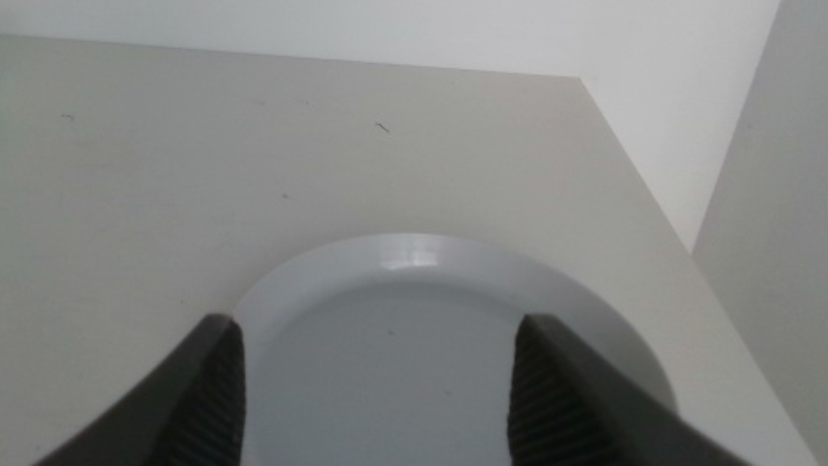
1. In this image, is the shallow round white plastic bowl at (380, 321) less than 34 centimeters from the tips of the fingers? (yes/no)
Yes.
